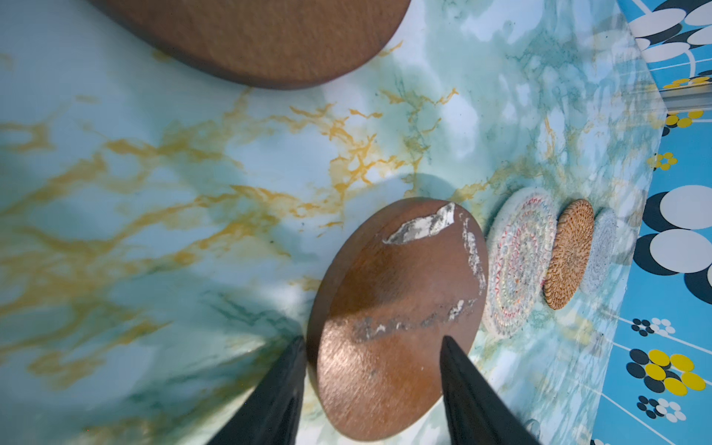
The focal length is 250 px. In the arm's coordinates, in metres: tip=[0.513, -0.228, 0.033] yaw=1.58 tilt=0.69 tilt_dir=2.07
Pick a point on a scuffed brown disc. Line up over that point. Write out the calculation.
Scuffed brown disc: at (401, 292)
Spot straight below the gripper: (363, 345)
Gap right in the picture ≈ 0.019 m
Gap up in the picture ≈ 0.015 m
Picture right, in the arm's axes = (cos(yaw), sin(yaw)) = (cos(1.58), sin(1.58)) = (-0.009, 1.000)
Picture up, in the arm's axes = (-sin(yaw), cos(yaw)) = (-1.000, -0.009)
Move = gap right × picture right + gap up × picture up = 0.019 × (-0.009, 1.000) + 0.015 × (-1.000, -0.009) = (-0.015, 0.019) m
Target = tip + move = (0.513, -0.228) + (-0.015, 0.019) = (0.498, -0.209) m
Distance to move = √((-0.015)² + 0.019²) = 0.024 m
Lined up before moving (within 0.02 m)? 0.024 ≥ 0.02, so no
